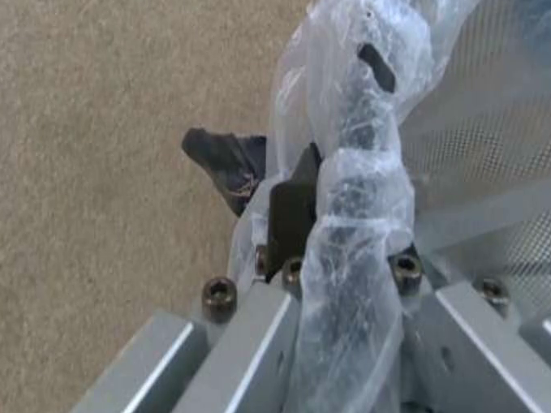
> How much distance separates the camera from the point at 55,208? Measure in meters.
Around 0.326 m.
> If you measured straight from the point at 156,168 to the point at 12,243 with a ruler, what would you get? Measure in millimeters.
Around 116 mm.
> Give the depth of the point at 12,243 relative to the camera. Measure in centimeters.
Around 31.6 cm.
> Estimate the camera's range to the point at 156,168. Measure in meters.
Around 0.346 m.
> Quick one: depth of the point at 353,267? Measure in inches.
Around 4.2 in.
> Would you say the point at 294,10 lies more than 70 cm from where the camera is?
Nope.
